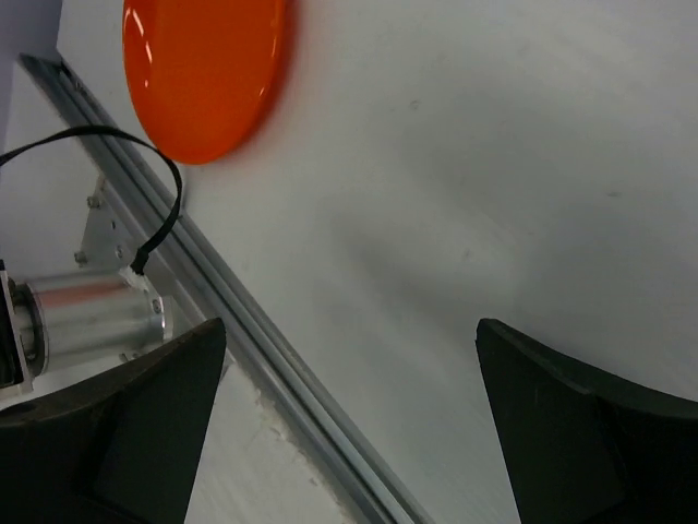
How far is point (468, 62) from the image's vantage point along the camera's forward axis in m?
0.162

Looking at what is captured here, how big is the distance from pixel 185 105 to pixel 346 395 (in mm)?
194

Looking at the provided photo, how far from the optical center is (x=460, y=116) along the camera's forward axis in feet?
0.544

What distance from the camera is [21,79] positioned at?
406 millimetres

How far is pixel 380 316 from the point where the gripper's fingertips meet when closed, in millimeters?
56

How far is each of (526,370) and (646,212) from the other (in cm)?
7.4

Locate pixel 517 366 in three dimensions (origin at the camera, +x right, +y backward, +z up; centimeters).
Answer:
(4.3, -11.3, -2.7)

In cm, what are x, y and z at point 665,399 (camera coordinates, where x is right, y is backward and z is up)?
(5.8, -7.8, -2.5)

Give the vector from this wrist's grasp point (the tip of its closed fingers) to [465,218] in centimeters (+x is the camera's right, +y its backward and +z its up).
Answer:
(4.6, -2.1, 4.1)

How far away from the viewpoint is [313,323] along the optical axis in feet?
0.751

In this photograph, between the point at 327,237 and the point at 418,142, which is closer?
the point at 418,142

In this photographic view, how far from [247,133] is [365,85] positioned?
8.2cm

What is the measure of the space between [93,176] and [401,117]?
11.14 inches

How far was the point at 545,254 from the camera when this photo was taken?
0.157m

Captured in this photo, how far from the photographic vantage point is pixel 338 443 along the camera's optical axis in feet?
0.752

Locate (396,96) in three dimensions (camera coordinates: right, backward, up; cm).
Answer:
(1.8, -18.1, 7.1)

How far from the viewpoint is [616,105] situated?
0.138 m

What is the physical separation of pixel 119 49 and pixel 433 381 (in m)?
0.322

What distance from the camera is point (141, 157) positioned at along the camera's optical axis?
0.311 metres

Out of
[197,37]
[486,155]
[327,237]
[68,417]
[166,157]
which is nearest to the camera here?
[68,417]

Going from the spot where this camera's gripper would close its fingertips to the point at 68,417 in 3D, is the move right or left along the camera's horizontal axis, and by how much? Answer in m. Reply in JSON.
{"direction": "left", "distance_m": 0.046}

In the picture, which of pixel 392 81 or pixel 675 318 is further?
pixel 392 81

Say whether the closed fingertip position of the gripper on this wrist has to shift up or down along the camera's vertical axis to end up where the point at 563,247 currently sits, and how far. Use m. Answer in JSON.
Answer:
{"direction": "up", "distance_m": 0.030}

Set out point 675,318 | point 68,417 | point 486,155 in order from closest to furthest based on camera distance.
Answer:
point 68,417
point 675,318
point 486,155

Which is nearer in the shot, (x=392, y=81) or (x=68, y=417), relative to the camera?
(x=68, y=417)

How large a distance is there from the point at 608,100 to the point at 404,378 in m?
0.136

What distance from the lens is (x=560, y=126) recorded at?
0.147 metres
